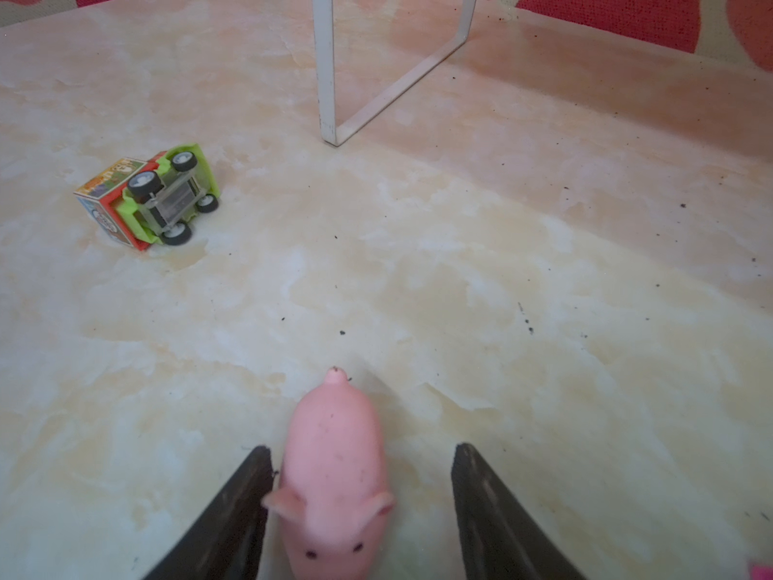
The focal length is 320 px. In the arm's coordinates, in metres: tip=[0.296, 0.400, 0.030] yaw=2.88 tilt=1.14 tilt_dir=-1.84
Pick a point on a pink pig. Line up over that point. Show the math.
Pink pig: at (333, 500)
Where the gripper would land: (360, 464)
Error right in the picture ≈ -0.008 m
Error up in the picture ≈ -0.010 m
Picture right, in the arm's axes = (cos(yaw), sin(yaw)) = (cos(2.88), sin(2.88)) = (-0.966, 0.259)
Picture up, in the arm's axes = (-sin(yaw), cos(yaw)) = (-0.259, -0.966)
Move = error right × picture right + error up × picture up = -0.008 × (-0.966, 0.259) + (-0.010) × (-0.259, -0.966) = (0.010, 0.008) m
Target = tip + move = (0.296, 0.400) + (0.010, 0.008) = (0.306, 0.408) m
Distance to move = √(0.010² + 0.008²) = 0.013 m
Lined up to begin with (within 0.02 m)? 0.013 < 0.02, so yes
